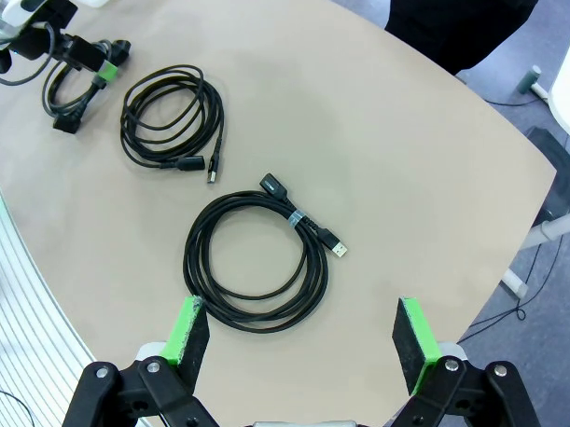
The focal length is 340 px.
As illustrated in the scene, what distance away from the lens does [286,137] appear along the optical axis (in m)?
0.40

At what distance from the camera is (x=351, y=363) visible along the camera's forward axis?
33.0 centimetres

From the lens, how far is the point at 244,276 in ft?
1.19

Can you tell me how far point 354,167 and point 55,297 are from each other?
1.404 ft

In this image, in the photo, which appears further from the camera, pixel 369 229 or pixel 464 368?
pixel 369 229

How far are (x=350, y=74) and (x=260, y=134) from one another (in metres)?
0.15

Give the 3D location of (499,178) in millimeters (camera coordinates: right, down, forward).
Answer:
(270, -45, 364)

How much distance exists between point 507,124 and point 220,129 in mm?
386

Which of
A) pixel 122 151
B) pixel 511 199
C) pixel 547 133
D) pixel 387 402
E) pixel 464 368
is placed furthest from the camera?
pixel 547 133

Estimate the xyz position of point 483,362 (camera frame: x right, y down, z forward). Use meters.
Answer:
(0.771, 0.575, 1.060)

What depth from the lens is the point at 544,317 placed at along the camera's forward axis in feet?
3.49

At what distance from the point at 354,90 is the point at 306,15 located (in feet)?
0.53

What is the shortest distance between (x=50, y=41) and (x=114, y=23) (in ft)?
0.82

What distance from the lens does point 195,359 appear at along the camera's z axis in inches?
4.27

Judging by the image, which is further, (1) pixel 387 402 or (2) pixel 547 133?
(2) pixel 547 133

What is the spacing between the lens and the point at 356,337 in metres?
0.34

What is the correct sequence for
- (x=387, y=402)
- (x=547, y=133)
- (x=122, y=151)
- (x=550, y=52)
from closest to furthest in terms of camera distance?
1. (x=387, y=402)
2. (x=122, y=151)
3. (x=547, y=133)
4. (x=550, y=52)

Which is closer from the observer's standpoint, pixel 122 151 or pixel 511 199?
pixel 511 199

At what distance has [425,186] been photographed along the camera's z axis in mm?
370

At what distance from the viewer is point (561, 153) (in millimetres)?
824

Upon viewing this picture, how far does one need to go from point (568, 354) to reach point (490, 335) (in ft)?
1.57

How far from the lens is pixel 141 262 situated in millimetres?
378

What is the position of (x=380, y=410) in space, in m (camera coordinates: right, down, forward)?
(0.103, 0.214, 0.312)
